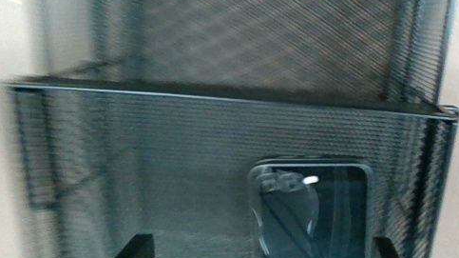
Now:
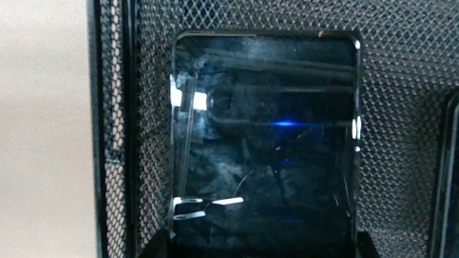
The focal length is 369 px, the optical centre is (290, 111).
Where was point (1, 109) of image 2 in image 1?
out of view
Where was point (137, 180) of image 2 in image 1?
[66, 221]
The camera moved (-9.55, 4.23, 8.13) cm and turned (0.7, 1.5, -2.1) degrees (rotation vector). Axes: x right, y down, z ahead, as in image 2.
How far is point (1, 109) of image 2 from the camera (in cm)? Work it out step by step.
Match in image 1: out of view, so can't triangulate
Depth by eye: about 28.8 cm
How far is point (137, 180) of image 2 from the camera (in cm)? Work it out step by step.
Match in image 1: (66, 221)
Lens distortion: small
Without the rotation = (66, 221) rotated by (-0.7, -1.5, 2.1) degrees = (48, 219)
Shift in x = 48 - 137 = -89 px
Pixels from centre = 48 - 290 = -242 px
Depth = (focal length * move right - pixels from centre * move ahead) / shift = (369 * (-9.55) - (-242) * 8.13) / (-89) = (-3523.95 - (-1967.46)) / (-89) = -1556.49 / (-89) = 17.5 cm
